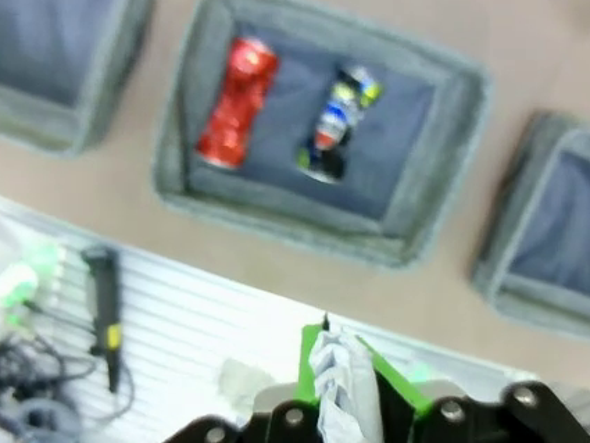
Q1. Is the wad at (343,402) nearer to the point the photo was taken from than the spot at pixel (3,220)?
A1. Yes.

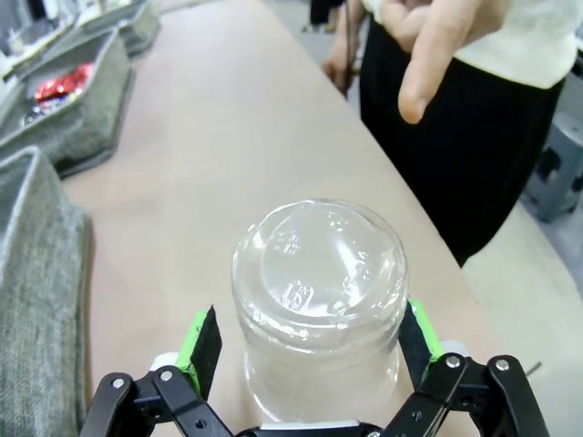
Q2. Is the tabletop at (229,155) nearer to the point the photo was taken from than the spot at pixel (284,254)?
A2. No.

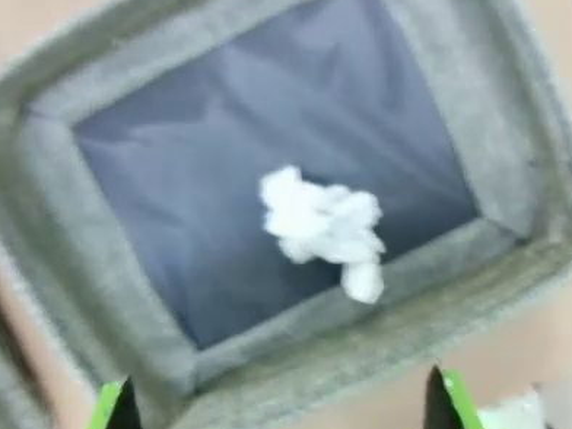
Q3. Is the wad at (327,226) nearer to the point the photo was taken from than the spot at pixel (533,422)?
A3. Yes.

